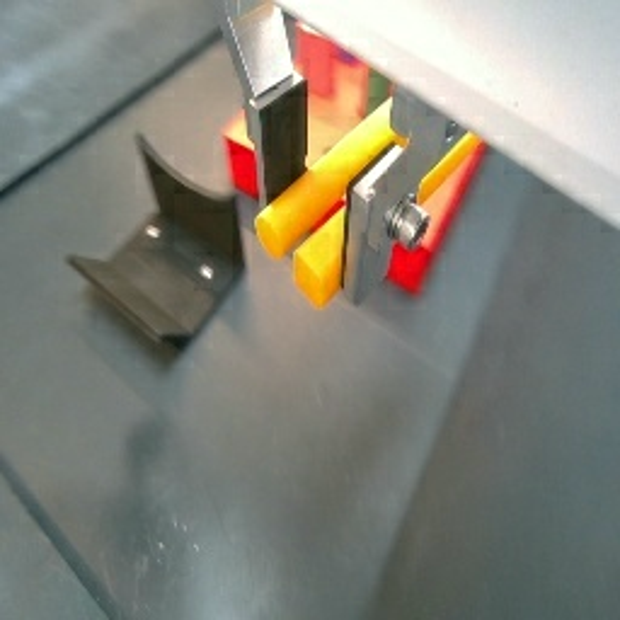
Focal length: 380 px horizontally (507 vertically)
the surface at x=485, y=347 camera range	31 centimetres.
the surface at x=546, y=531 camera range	19 centimetres.
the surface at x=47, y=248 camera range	39 centimetres.
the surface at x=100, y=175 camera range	45 centimetres.
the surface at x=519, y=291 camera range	32 centimetres.
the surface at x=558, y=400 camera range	23 centimetres.
